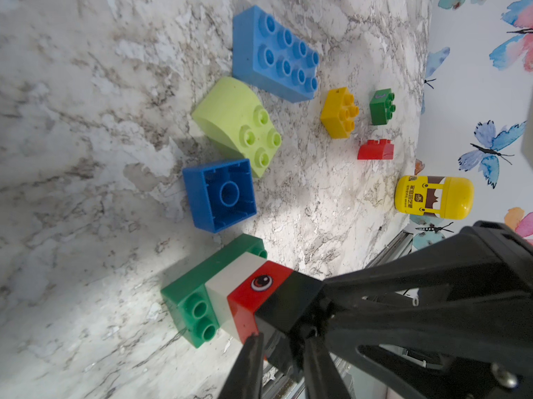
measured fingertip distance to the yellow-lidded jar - 445 millimeters
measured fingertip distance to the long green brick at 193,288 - 57 millimeters
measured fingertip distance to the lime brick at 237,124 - 107 millimeters
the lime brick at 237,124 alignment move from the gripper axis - 24 millimeters left / 70 millimeters up
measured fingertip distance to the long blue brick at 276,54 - 154 millimeters
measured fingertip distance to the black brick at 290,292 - 22 millimeters
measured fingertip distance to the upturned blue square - 74 millimeters
